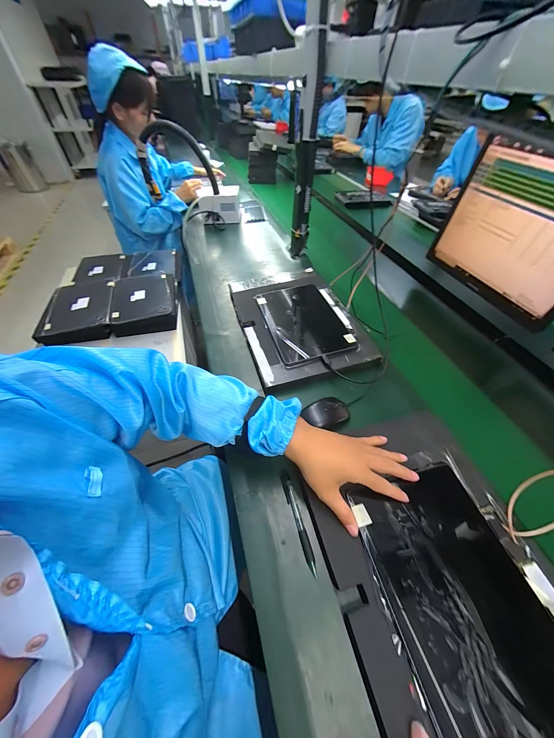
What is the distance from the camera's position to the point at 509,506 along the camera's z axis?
0.34 meters

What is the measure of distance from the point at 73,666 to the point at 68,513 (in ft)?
0.34

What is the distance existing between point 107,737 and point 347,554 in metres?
0.26

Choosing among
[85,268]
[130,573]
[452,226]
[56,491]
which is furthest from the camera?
[85,268]

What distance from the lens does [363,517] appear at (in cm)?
33.9

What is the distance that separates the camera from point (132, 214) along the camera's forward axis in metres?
1.02

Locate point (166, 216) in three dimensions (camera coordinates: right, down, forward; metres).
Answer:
(-0.473, -0.656, 1.077)

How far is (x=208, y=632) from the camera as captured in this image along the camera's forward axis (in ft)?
1.13

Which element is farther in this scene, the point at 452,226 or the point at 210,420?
the point at 452,226

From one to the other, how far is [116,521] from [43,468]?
96 mm

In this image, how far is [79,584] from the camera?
0.671 feet

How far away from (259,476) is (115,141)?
1271 millimetres

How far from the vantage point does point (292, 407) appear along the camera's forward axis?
0.35 meters

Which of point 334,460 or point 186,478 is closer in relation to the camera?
point 334,460

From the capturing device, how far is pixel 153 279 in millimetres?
854

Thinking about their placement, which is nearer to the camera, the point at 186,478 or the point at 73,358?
the point at 73,358

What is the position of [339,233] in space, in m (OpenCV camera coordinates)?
(0.250, -0.546, 1.012)

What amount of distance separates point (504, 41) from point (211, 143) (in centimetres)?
191.0

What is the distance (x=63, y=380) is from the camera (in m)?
0.24

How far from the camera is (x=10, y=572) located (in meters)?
0.16

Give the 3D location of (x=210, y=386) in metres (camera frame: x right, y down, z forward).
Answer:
(-0.093, 0.025, 0.350)

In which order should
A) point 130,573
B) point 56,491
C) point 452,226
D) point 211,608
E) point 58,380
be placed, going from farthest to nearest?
point 452,226 > point 211,608 > point 130,573 > point 58,380 > point 56,491

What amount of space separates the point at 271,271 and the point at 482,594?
99.6 cm
